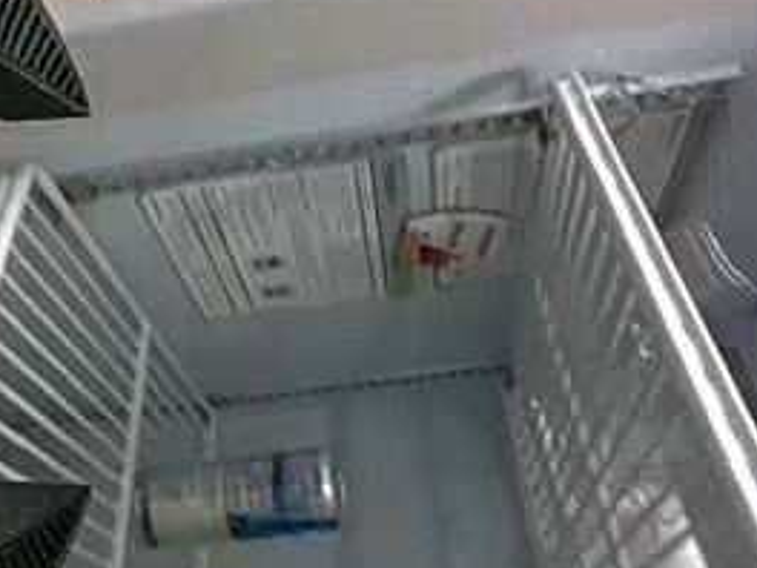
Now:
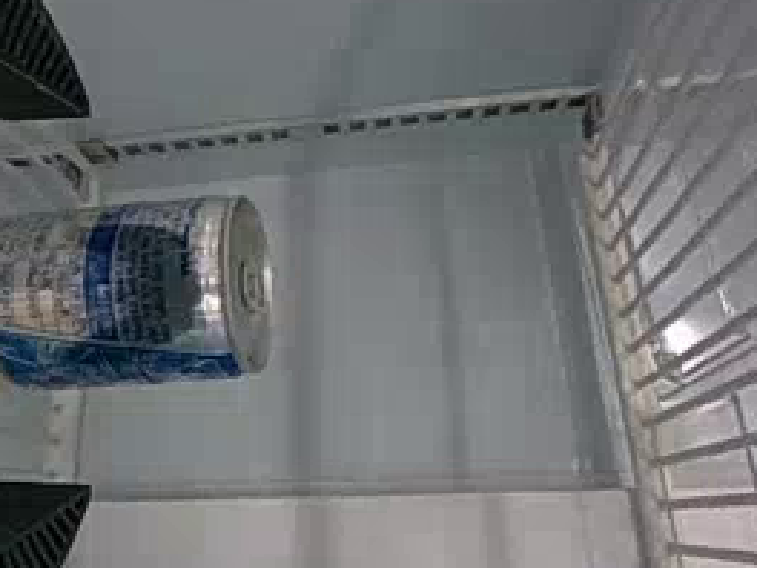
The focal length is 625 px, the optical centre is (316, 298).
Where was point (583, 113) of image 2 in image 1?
[504, 375]
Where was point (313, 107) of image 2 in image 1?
[346, 374]
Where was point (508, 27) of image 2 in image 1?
[452, 337]
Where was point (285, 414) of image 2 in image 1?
[339, 565]
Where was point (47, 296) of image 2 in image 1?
[255, 494]
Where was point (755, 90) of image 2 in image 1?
[552, 391]
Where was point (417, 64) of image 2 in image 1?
[406, 354]
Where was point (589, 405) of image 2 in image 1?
[524, 551]
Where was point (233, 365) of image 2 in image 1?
[335, 524]
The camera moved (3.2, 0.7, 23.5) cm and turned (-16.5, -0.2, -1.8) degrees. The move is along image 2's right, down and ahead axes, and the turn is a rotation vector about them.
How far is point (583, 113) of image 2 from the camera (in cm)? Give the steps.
Match in image 1: (504, 375)
Lens distortion: small
Without the rotation = (504, 375) rotated by (16.5, 0.2, 1.8) degrees = (508, 200)
Shift in y = 200 - 113 = 87 px
Pixels from centre = 200 - 298 = -98 px
Depth = (focal length * move down - pixels from centre * move ahead) / shift = (625 * 0.7 - (-98) * 23.5) / 87 = (437.5 - (-2303)) / 87 = 2740.5 / 87 = 31.5 cm
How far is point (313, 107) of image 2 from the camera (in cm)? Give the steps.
Match in image 1: (346, 374)
Lens distortion: small
Without the rotation = (346, 374) rotated by (16.5, 0.2, 1.8) degrees = (349, 194)
Shift in y = 194 - 107 = 87 px
Pixels from centre = 194 - 298 = -104 px
Depth = (focal length * move down - pixels from centre * move ahead) / shift = (625 * 0.7 - (-104) * 23.5) / 87 = (437.5 - (-2444)) / 87 = 2881.5 / 87 = 33.1 cm
